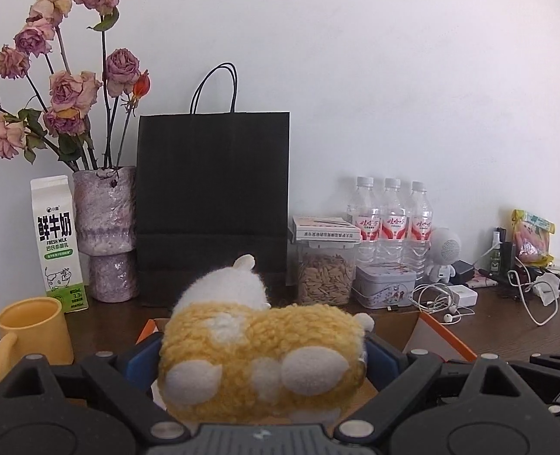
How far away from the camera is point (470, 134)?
0.664 m

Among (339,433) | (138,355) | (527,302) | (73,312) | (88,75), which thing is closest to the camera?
(339,433)

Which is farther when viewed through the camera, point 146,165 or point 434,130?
point 434,130

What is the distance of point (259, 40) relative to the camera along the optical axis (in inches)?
22.77

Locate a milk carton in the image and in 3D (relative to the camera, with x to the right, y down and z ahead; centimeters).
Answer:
(57, 244), at (-36.4, 2.1, 44.1)

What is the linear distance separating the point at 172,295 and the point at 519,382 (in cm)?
53.6

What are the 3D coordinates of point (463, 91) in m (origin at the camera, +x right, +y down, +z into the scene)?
(0.445, -0.337, 0.644)

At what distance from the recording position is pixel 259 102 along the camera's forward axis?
1.979ft

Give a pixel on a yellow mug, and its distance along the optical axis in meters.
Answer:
[33,335], 0.270 meters

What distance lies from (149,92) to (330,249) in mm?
462

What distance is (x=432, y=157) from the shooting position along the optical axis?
0.663m

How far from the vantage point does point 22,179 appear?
21.95 inches

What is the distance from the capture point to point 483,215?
0.705m

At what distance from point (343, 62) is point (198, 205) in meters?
0.417

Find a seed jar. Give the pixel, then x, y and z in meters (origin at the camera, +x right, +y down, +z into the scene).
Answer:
[326, 275], at (0.079, 0.081, 0.548)

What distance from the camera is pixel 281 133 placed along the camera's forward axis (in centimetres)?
50.3

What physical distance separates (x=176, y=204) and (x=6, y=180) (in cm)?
47.6

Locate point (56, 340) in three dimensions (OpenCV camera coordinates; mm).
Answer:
(-265, 128, 299)

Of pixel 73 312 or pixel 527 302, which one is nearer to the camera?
pixel 73 312

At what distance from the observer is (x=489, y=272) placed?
693 mm

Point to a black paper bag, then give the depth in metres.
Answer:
[213,210], 0.519 metres
